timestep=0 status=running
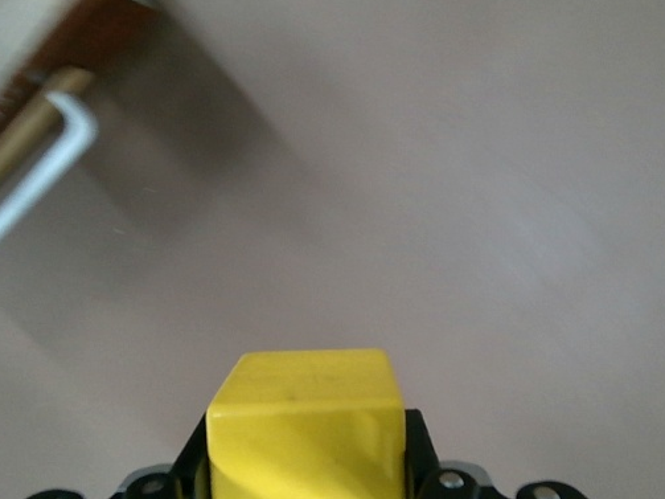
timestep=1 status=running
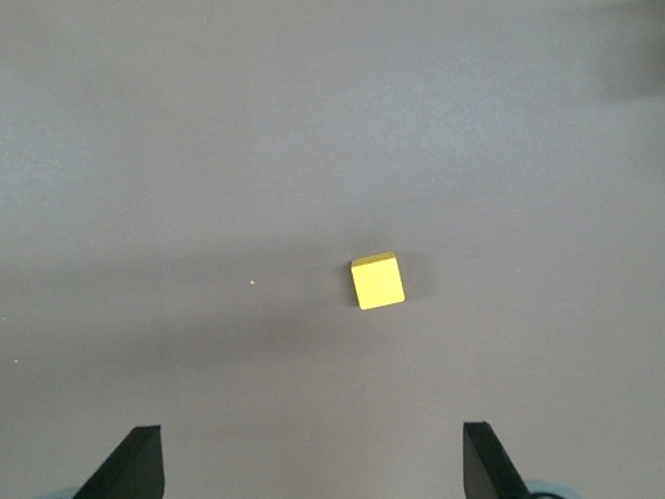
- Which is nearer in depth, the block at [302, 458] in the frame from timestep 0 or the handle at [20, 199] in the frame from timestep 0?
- The block.
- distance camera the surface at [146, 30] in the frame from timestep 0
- 47 centimetres.
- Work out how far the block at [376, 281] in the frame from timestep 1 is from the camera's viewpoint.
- 56 centimetres.
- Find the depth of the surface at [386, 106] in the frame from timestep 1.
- 57 centimetres.
